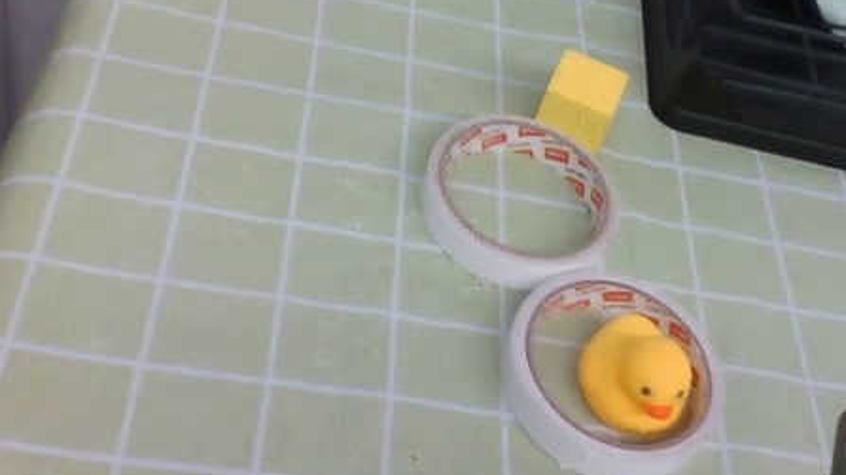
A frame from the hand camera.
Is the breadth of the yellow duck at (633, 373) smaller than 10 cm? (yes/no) Yes.
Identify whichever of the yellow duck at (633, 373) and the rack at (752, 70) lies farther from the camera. rack
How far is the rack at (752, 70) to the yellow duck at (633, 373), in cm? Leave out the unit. 21.9
